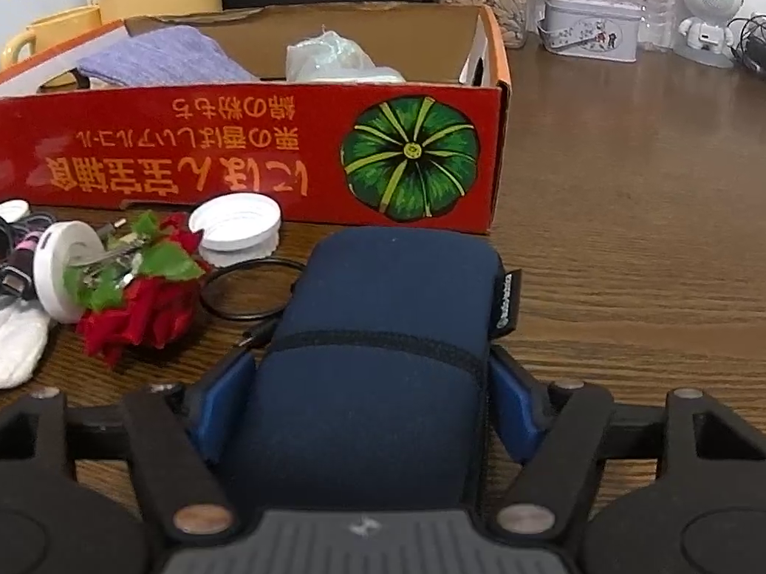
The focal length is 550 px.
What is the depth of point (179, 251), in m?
0.168
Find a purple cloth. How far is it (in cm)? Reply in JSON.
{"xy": [166, 56], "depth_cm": 31.2}
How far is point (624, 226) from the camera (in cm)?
24.9
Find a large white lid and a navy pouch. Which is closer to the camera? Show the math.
Large white lid: pixel (240, 219), depth ≈ 23.3 cm
Navy pouch: pixel (367, 397), depth ≈ 11.0 cm
Compare the depths: 11.0 < 23.3
Answer: navy pouch
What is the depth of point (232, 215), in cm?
23.6
